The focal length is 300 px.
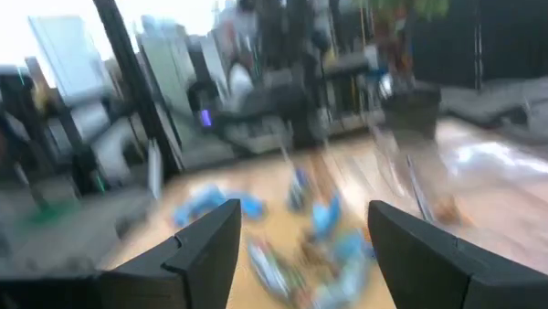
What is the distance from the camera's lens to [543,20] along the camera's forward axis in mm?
3350

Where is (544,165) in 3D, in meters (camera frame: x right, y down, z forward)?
(0.399, 0.015, 0.426)

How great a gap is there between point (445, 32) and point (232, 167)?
3.284 meters

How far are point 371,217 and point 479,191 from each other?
0.398m

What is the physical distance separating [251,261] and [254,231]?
0.293ft

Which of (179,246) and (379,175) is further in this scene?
(379,175)

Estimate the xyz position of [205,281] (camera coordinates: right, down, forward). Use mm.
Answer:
(-16, 29, 68)

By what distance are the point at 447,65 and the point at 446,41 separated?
252 mm

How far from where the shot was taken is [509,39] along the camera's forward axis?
3.319 metres

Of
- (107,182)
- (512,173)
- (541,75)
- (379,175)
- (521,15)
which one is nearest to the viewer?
(512,173)

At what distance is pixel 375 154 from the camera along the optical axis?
626 millimetres

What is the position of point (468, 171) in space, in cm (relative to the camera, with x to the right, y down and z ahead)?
(31.1, 2.7, 46.5)

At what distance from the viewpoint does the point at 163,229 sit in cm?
55.1

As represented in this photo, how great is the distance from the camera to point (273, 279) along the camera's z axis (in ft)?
1.060

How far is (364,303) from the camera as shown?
28.2 cm

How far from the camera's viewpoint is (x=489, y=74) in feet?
11.064

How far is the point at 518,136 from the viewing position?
51.7 centimetres

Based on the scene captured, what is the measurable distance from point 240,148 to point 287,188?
248 mm

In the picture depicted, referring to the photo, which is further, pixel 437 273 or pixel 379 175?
pixel 379 175

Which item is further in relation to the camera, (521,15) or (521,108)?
(521,15)

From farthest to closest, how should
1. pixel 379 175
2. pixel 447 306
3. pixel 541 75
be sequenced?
pixel 541 75, pixel 379 175, pixel 447 306

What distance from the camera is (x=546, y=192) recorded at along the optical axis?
14.54 inches

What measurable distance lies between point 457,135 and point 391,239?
0.628 meters
